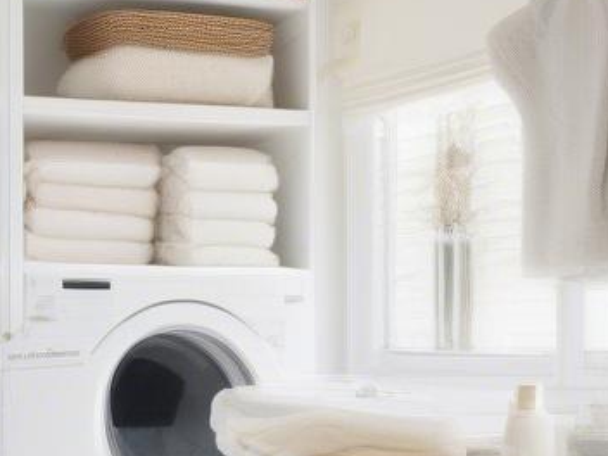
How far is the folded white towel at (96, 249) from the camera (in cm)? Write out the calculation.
Edge pixels: (24, 245), (152, 253)
True size ~ 25.5 cm
Size in the image = sqrt((152 - 24)**2 + (253 - 245)**2) = 128 px
Focal length ~ 1850 px
Distance = focal length * true size / size in the image = 1850 * 25.5 / 128 = 368.6 cm
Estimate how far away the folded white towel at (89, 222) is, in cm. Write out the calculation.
Edge pixels: (24, 221), (153, 230)
True size ~ 25.5 cm
Size in the image = sqrt((153 - 24)**2 + (230 - 221)**2) = 129 px
Distance = focal length * true size / size in the image = 1850 * 25.5 / 129 = 365.7 cm
